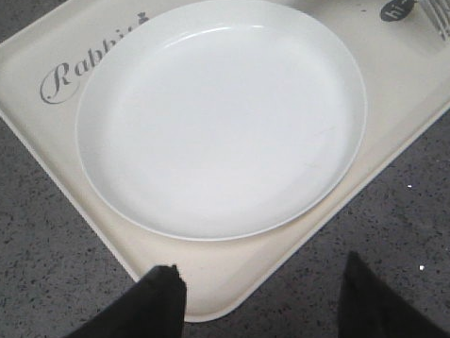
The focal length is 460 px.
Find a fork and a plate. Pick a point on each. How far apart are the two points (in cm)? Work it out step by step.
Fork: pixel (438, 10), depth ≈ 33.4 cm
Plate: pixel (222, 115), depth ≈ 31.1 cm
Difference across the image ≈ 17.2 cm
Depth difference = 33.4 - 31.1 = 2.3 cm
Distance = √(difference across the image² + depth difference²) = √(17.2² + 2.3²) = 17.4 cm
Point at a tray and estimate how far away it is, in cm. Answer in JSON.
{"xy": [33, 76], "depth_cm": 34.4}
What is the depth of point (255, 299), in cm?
25.7
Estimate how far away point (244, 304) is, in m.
0.257
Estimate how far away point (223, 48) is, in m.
0.336
